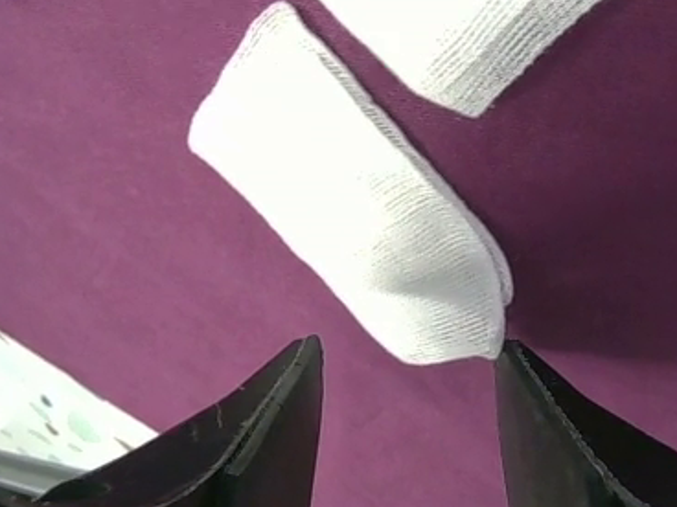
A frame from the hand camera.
**Along the gripper's axis, how far is the cloth at pixel (286,125) ahead of the jaws?**
0.028m

**How far is the cloth at pixel (286,125) laterally from where the fingertips are?**
0.023m to the left

